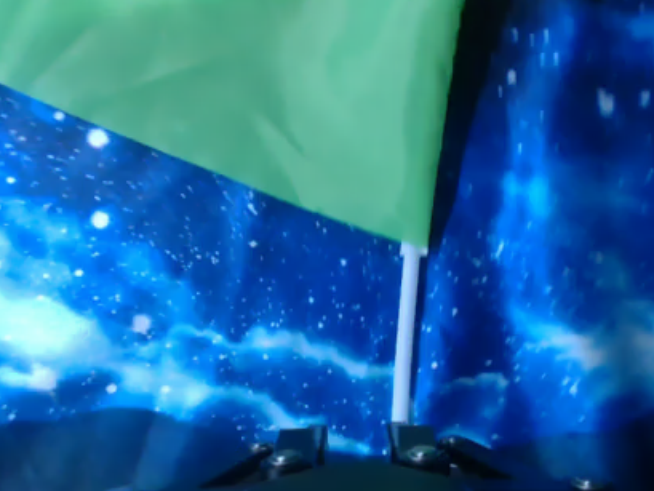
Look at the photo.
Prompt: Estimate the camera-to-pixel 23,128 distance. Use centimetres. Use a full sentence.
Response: Looking through the camera, pixel 23,128 is about 34.8 cm away.

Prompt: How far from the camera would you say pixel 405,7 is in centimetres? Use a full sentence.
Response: Looking through the camera, pixel 405,7 is about 32.5 cm away.

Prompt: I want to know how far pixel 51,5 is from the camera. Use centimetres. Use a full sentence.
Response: Relative to the camera, pixel 51,5 sits at a depth of 33.5 cm.

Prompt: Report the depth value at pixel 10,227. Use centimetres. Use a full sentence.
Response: Relative to the camera, pixel 10,227 sits at a depth of 34.5 cm.

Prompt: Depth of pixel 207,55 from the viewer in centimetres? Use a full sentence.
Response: The camera is separated from pixel 207,55 by 33.9 cm.

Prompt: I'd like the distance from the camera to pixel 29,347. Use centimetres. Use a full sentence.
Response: The depth of pixel 29,347 is 34.1 cm.

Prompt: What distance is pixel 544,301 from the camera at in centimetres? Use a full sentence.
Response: The camera is separated from pixel 544,301 by 32.1 cm.

